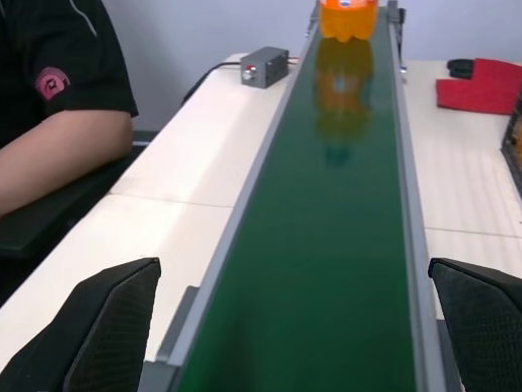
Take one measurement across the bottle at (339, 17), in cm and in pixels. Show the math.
Physical span ≈ 5.8 cm
Endpoints: (320, 17), (375, 17)
Apparent span = 375 − 320 = 55 px
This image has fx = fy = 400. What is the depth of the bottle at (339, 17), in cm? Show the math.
Distance = focal length × physical span ÷ apparent span = 400 × 5.8 ÷ 55 = 42.2 cm
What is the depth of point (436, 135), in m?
0.41
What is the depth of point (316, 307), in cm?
15.5
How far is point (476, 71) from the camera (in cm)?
51.1
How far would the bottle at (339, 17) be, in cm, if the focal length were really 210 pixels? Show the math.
Distance = focal length × physical span ÷ apparent span = 210 × 5.8 ÷ 55 = 22.1 cm
